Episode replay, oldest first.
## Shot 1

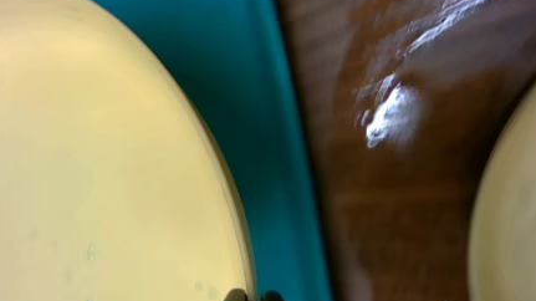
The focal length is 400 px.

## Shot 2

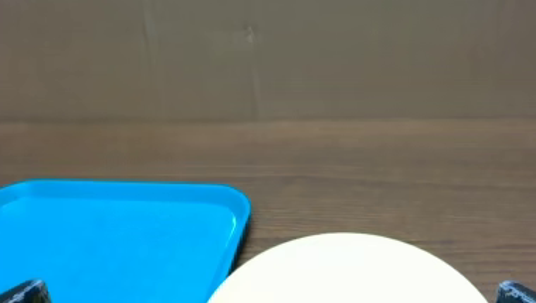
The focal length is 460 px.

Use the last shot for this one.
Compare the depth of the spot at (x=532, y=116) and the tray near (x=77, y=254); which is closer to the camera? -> the tray near (x=77, y=254)
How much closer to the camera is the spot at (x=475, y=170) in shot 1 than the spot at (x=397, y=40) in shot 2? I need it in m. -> 0.431 m
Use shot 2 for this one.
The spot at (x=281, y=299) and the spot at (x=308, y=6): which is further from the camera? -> the spot at (x=308, y=6)
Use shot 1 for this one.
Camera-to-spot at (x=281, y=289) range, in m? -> 0.180 m
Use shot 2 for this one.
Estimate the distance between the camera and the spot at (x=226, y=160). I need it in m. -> 0.560 m
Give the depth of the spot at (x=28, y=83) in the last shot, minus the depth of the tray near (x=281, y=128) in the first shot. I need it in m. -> 0.558 m
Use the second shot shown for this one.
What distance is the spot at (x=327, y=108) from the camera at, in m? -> 0.636 m
